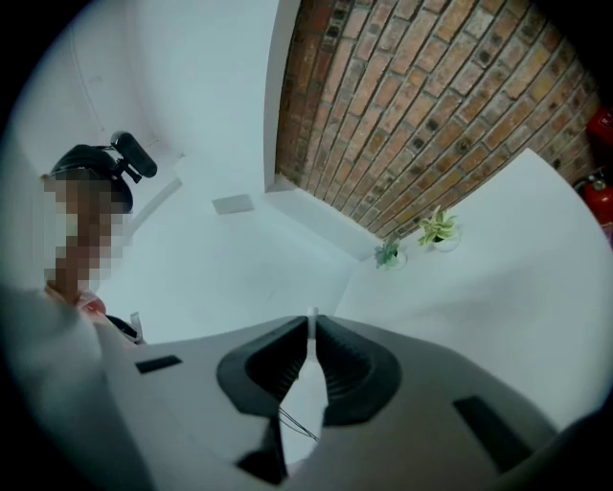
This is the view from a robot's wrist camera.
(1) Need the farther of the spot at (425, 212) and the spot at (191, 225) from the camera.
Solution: spot at (191, 225)
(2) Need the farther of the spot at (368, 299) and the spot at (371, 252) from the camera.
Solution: spot at (371, 252)
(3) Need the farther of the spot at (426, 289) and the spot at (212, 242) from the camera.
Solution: spot at (212, 242)
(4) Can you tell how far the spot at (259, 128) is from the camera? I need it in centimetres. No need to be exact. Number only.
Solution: 45
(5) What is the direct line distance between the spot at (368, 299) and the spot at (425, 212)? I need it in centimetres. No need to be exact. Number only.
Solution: 45
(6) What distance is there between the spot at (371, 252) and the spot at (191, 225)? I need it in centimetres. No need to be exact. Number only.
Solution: 111
